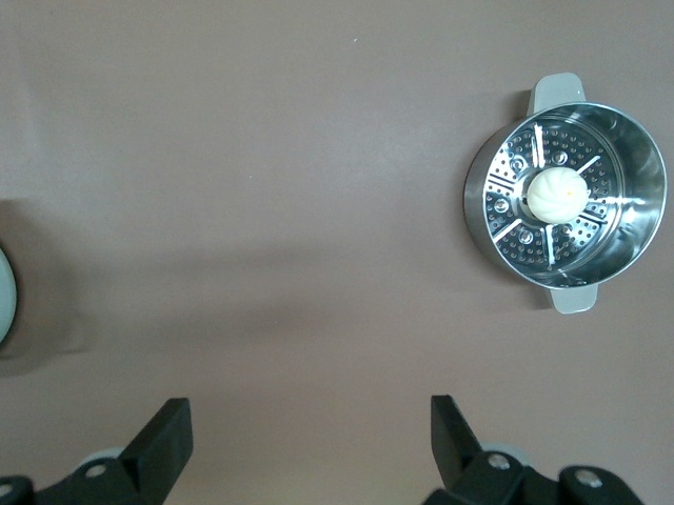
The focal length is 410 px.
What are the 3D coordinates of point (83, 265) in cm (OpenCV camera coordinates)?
(-37.2, 1.7, 58.9)

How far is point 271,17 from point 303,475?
0.677 metres

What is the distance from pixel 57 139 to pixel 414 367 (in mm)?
610

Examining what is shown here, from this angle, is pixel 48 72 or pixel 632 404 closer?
pixel 48 72

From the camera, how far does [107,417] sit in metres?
0.620

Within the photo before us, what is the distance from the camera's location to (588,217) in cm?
59.2

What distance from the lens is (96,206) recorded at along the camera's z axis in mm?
577

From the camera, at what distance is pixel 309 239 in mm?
589

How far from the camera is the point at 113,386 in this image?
2.013 feet

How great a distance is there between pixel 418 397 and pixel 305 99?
47.0 centimetres

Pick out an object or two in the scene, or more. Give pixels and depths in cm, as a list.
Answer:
- steel steamer pot [478,205]: 53.5 cm
- white bun [556,195]: 54.6 cm

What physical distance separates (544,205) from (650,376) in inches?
13.16

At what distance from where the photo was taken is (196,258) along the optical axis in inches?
23.23

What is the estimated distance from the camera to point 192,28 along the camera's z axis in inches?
21.53

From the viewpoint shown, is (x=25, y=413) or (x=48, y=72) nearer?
(x=48, y=72)

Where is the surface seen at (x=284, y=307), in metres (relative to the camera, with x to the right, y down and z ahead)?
(-0.080, 0.079, 0.602)

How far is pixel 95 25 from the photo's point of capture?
0.544m

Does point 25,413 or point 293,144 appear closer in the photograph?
point 293,144
